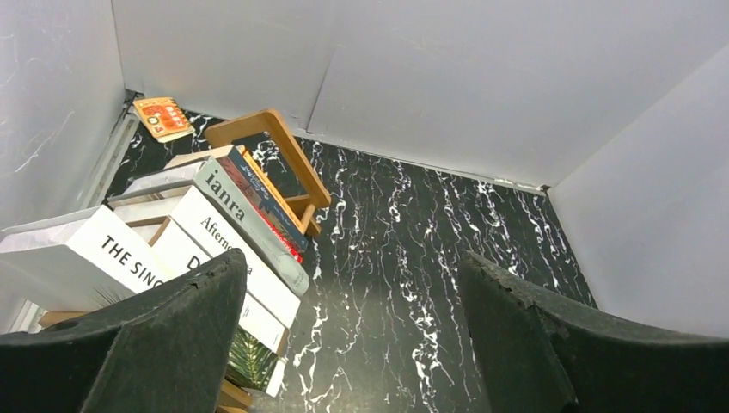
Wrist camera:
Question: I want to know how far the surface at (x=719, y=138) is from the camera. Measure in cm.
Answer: 76.7 centimetres

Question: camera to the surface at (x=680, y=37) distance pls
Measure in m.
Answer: 0.776 metres

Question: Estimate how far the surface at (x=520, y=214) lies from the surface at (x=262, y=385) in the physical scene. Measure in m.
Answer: 0.852 metres

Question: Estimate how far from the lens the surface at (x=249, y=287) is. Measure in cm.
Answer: 42.7 centimetres

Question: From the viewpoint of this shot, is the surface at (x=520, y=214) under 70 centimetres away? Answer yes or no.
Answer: no

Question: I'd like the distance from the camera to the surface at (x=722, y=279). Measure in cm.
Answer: 71.8 centimetres

